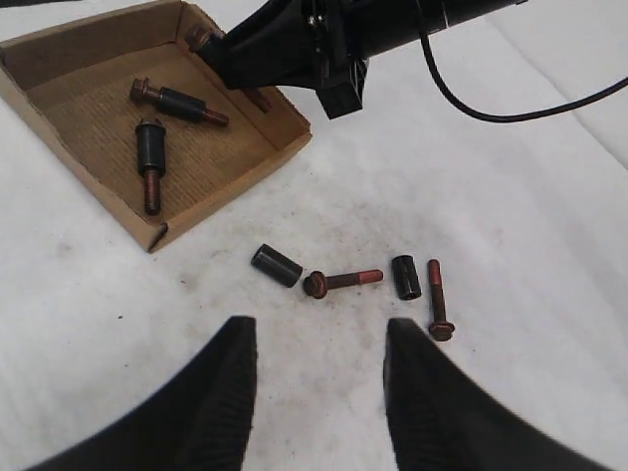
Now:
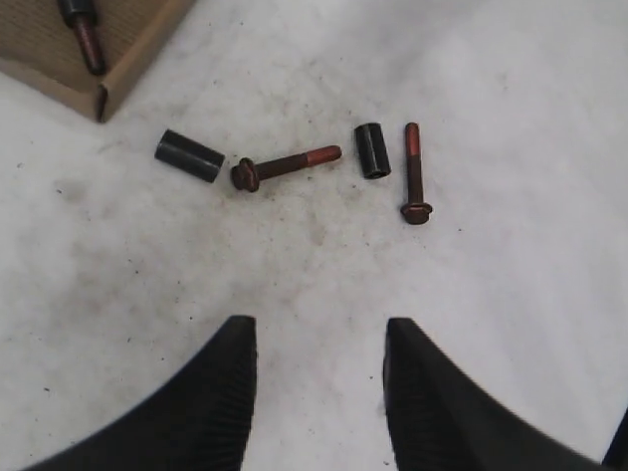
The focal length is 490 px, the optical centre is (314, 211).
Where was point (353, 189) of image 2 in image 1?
[391, 307]
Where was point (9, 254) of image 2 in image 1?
[142, 327]
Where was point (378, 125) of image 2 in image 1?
[411, 257]
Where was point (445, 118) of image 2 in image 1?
[457, 260]
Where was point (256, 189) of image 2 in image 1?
[322, 297]
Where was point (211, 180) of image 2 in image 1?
[290, 286]
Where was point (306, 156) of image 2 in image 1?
[358, 275]
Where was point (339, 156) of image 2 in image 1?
[381, 279]
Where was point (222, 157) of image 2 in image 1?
[301, 269]
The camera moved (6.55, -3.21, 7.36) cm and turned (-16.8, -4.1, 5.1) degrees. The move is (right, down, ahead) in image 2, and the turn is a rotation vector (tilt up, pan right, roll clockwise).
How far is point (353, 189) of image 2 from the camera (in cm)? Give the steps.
Same point in image 1: (391, 307)
Lens distortion: small
Corrected for the turn = (391, 307) rotated by (16.8, 4.1, -5.1) degrees = (428, 154)
Disparity in x = 428 - 353 = 75 px
Pixels from centre = 428 - 314 = 114 px
Depth = (focal length * move right - pixels from centre * move ahead) / disparity = (490 * 6.55 - 114 * 7.36) / 75 = (3209.5 - 839.04) / 75 = 2370.46 / 75 = 31.6 cm
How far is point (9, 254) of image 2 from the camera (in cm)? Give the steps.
Same point in image 1: (142, 327)
Lens distortion: small
Corrected for the turn = (142, 327) rotated by (16.8, 4.1, -5.1) degrees = (189, 193)
Disparity in x = 189 - 9 = 180 px
Pixels from centre = 189 - 314 = -125 px
Depth = (focal length * move right - pixels from centre * move ahead) / disparity = (490 * 6.55 - (-125) * 7.36) / 180 = (3209.5 - (-920)) / 180 = 4129.5 / 180 = 22.9 cm
